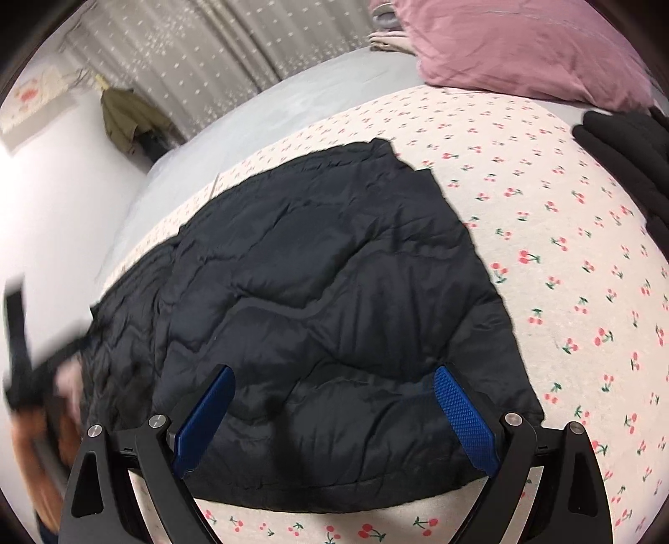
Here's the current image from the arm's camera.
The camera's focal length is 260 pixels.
less depth (the spot at pixel (128, 209) vs the spot at pixel (486, 382)): The spot at pixel (486, 382)
less depth (the spot at pixel (172, 144) vs the spot at pixel (500, 430)): The spot at pixel (500, 430)
less depth (the spot at pixel (382, 95) vs the spot at pixel (184, 434)): The spot at pixel (184, 434)
the spot at pixel (217, 103) z distance from camera: 157.5 centimeters
point-to-point distance the spot at pixel (500, 430)–the spot at pixel (382, 95): 54.4 centimeters
spatial distance the spot at pixel (217, 103) to the spot at pixel (172, 144): 60.0 centimeters
